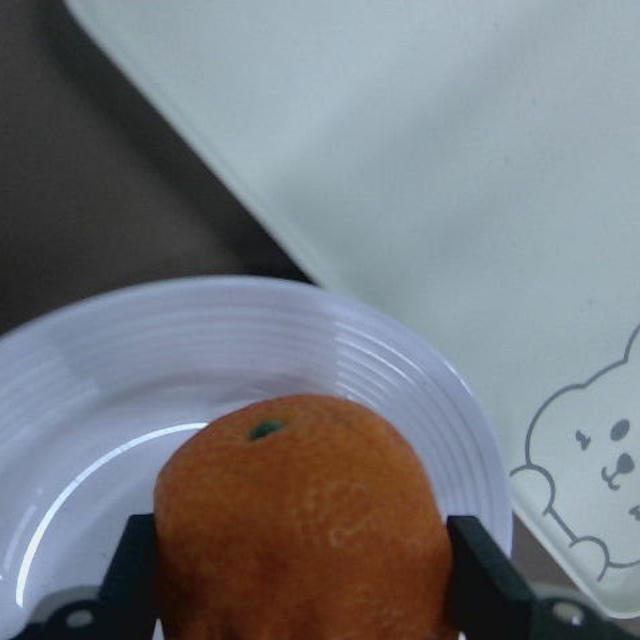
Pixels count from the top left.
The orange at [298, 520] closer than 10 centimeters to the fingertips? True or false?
True
